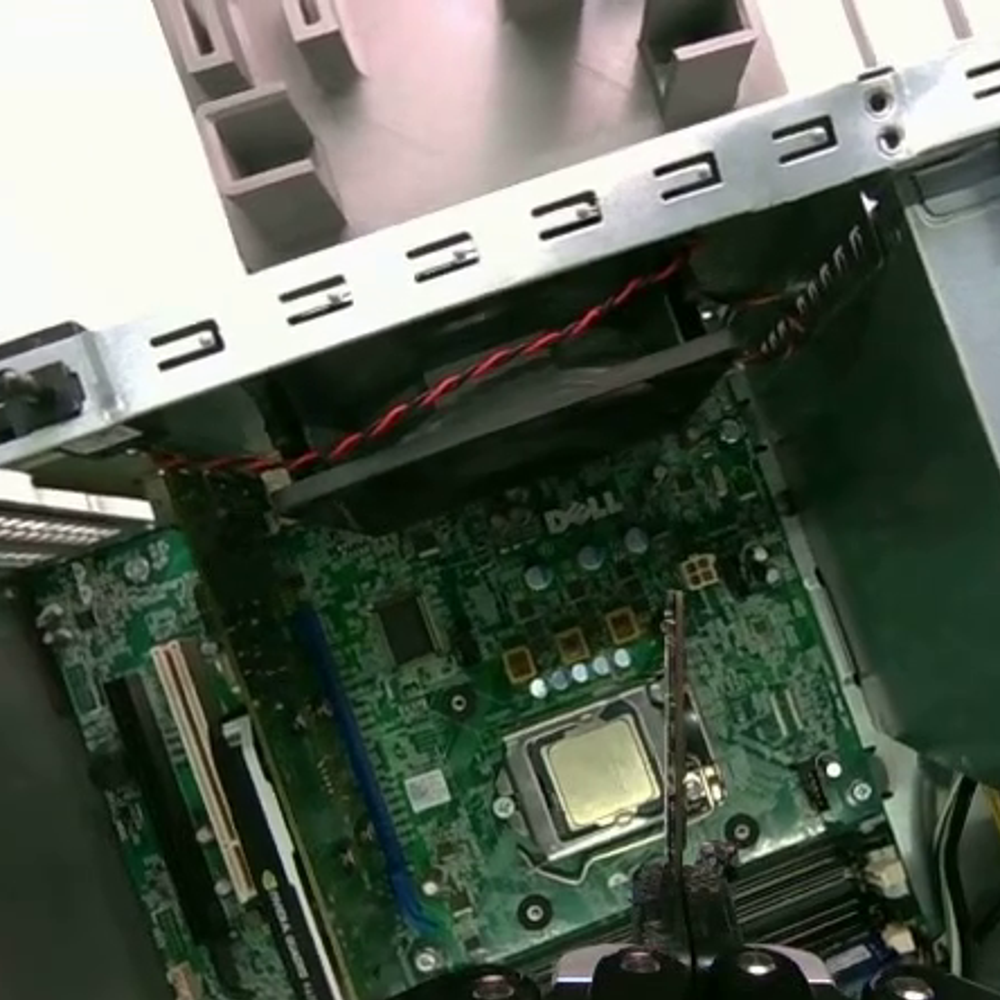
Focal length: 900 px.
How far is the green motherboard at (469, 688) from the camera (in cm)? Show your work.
Physical span: about 24.6 cm
Opposite edges: (109, 796), (812, 587)
Span in the image = sqrt((812 - 109)^2 + (796 - 587)^2) = 733 px
Depth = focal length * physical span / span in the image = 900 * 24.6 / 733 = 30.2 cm
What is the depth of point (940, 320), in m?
0.172
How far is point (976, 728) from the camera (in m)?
0.228
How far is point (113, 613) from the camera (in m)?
0.296
